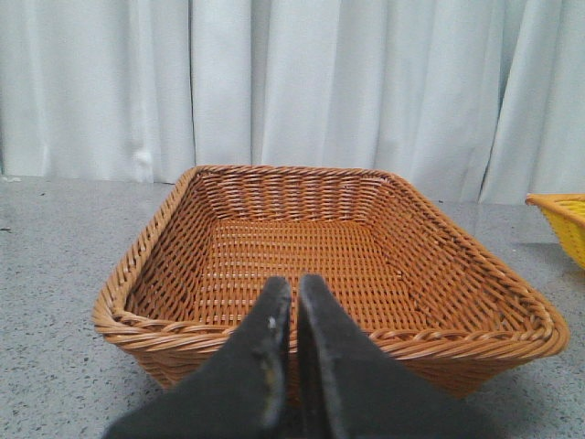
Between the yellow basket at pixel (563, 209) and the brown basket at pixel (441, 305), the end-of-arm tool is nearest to the brown basket.
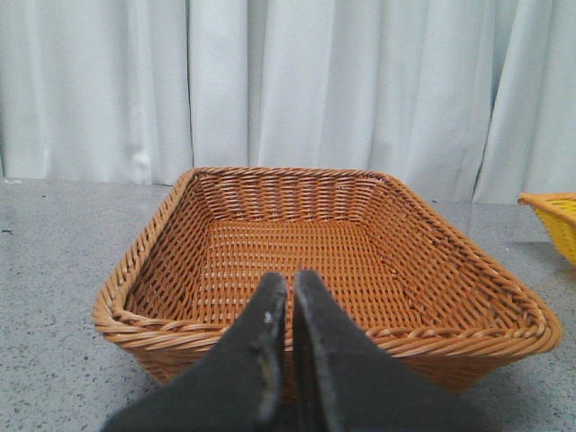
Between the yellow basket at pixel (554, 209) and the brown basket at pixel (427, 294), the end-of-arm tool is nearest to the brown basket.
